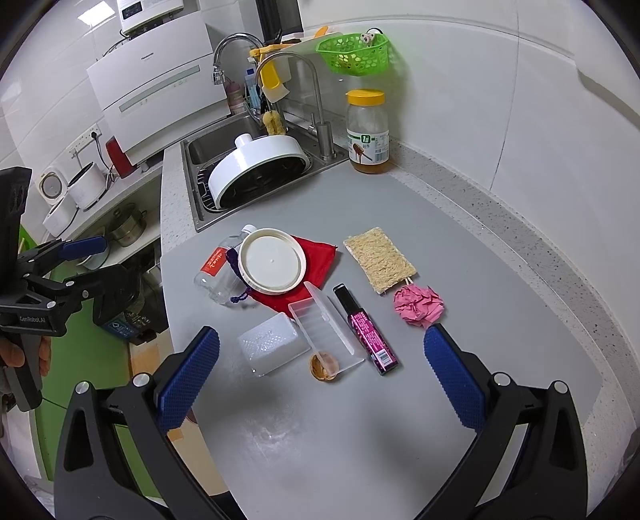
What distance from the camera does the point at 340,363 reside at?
0.271 m

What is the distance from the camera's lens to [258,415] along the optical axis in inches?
9.51

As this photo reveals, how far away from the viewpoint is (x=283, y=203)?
474 millimetres

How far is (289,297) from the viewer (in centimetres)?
32.7

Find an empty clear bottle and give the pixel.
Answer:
[218, 272]

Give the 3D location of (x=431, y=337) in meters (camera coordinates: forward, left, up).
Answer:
(0.101, -0.051, -0.036)

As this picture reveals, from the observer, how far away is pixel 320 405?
244mm

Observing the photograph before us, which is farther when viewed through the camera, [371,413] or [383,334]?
[383,334]

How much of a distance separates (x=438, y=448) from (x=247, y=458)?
0.217m

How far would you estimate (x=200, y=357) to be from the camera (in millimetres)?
89

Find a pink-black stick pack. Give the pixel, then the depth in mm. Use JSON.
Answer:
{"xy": [366, 331], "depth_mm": 272}

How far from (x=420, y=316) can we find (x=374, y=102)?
370 mm

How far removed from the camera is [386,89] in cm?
40.8

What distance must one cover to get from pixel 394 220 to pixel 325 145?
26.9 centimetres

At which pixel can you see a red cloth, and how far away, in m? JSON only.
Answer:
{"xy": [317, 255], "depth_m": 0.369}

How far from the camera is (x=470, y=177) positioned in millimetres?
358

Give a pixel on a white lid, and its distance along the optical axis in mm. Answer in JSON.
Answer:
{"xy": [272, 264], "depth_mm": 344}

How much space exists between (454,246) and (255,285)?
0.308 m

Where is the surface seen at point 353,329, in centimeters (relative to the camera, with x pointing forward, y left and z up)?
(28.4, -4.0, -8.4)

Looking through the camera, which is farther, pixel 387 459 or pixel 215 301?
pixel 215 301

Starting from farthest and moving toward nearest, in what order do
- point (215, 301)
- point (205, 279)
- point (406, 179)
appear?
1. point (406, 179)
2. point (215, 301)
3. point (205, 279)

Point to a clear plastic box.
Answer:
(274,346)

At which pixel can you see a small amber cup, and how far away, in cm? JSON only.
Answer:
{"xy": [324, 366], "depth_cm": 25.7}
